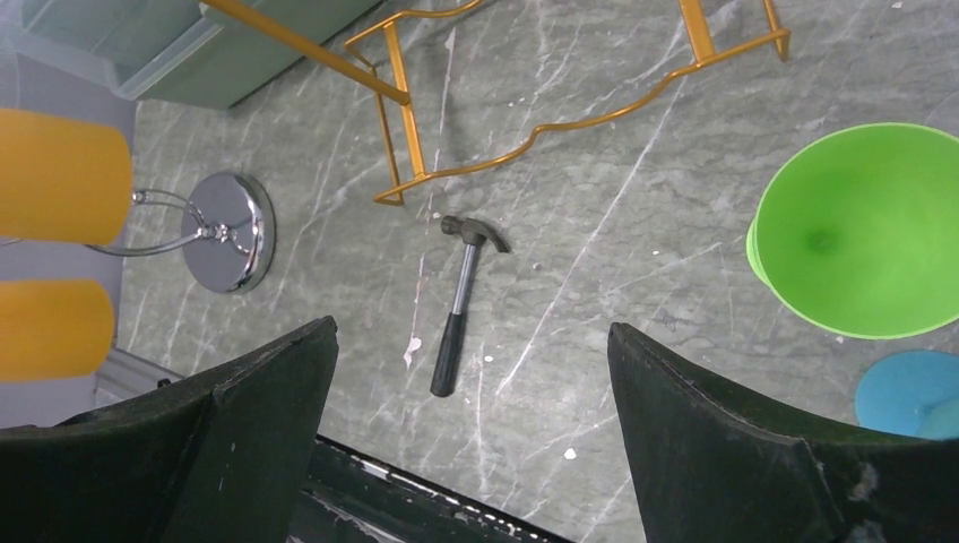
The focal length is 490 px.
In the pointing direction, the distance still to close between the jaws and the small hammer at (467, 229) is 22.5 centimetres.
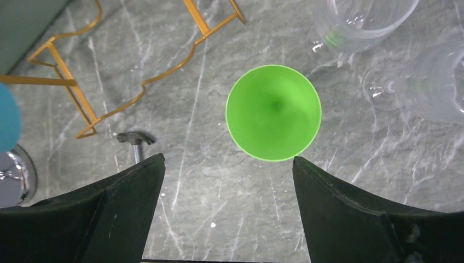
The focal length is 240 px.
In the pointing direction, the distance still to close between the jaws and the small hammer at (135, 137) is 17.3 centimetres.
